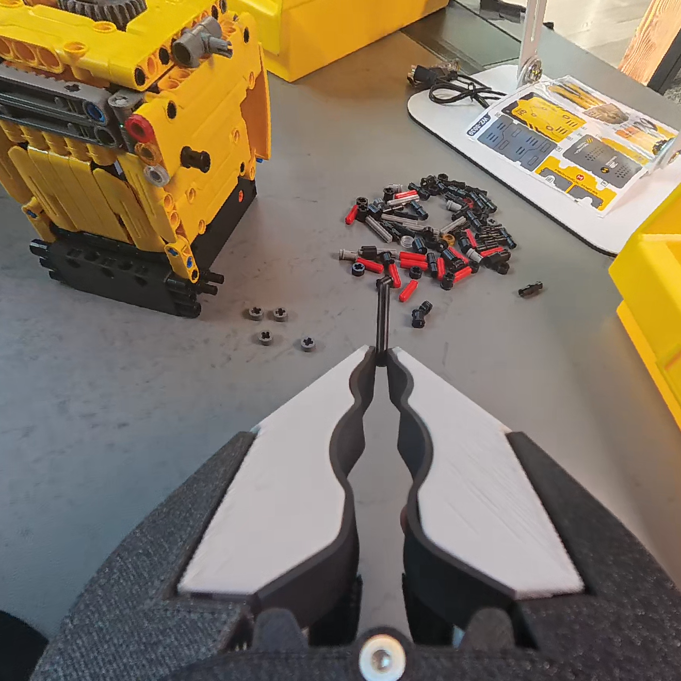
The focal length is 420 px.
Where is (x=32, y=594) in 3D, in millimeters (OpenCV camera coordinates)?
(-105, 90, 148)

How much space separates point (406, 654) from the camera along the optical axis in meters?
0.05

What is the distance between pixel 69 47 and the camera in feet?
0.51

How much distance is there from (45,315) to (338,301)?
0.14m

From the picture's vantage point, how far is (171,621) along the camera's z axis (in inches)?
2.27

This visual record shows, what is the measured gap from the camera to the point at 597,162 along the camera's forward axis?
31.2cm

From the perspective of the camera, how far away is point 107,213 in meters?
0.20

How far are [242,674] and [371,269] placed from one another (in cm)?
22.0

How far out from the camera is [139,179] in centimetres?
17.3

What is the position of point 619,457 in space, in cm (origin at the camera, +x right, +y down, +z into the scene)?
(13.7, 5.7, 18.1)

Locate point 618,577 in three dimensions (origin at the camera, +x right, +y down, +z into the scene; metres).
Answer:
(0.044, 0.037, 0.056)

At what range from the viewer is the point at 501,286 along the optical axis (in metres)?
0.25

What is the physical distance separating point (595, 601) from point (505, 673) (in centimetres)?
2.1

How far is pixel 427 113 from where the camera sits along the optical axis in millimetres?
357

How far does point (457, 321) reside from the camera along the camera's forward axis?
0.23m
